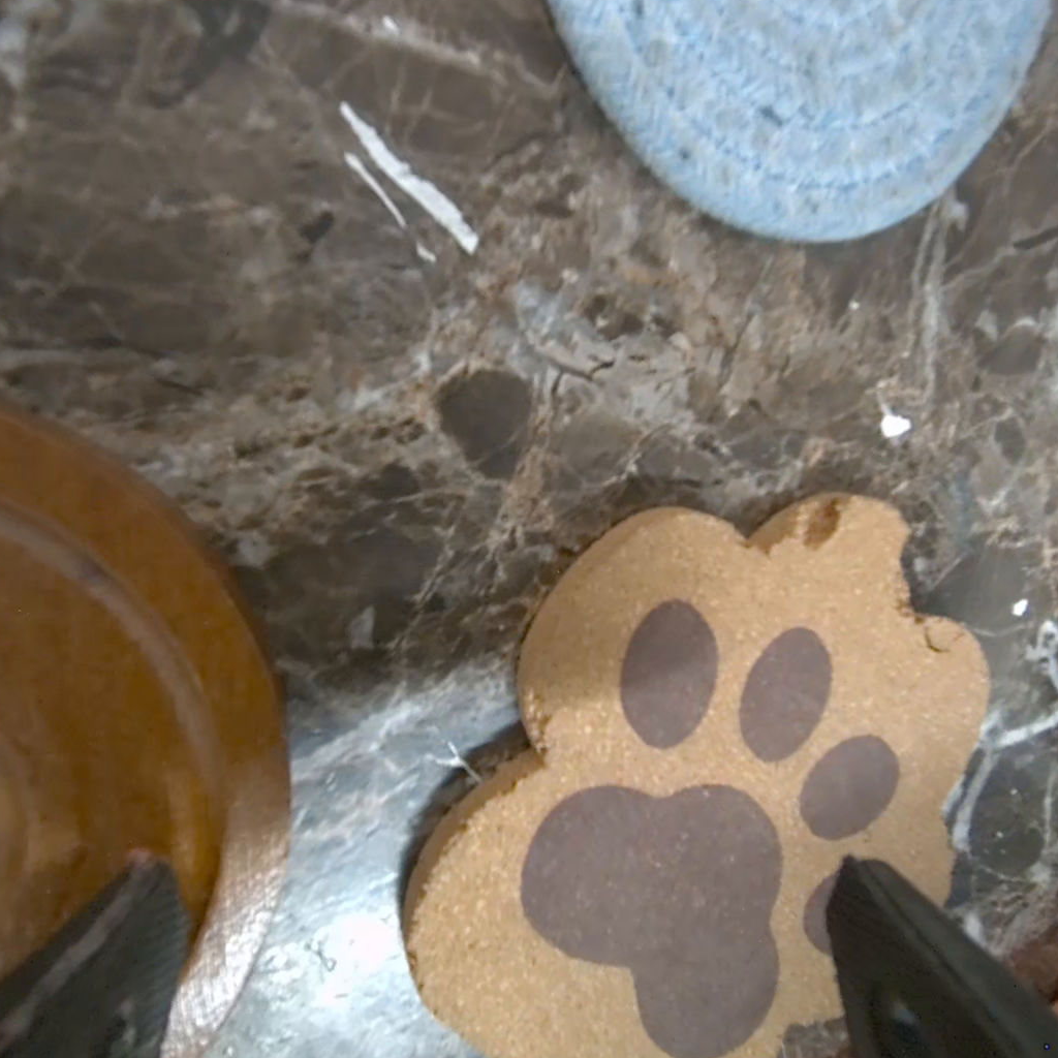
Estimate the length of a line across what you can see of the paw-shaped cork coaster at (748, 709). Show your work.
Real size ~ 11.4 cm
Opposite edges: (488, 1056), (899, 560)
Size in the image = sqrt((899 - 488)**2 + (1056 - 560)**2) = 644 px
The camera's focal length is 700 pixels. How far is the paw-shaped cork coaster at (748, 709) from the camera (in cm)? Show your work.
Distance = focal length * real size / size in the image = 700 * 11.4 / 644 = 12.4 cm
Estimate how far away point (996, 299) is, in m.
0.145
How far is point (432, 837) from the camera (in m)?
0.119
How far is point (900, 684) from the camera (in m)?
0.140
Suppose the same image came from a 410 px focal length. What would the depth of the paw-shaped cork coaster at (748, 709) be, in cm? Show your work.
Distance = focal length * real size / size in the image = 410 * 11.4 / 644 = 7.3 cm
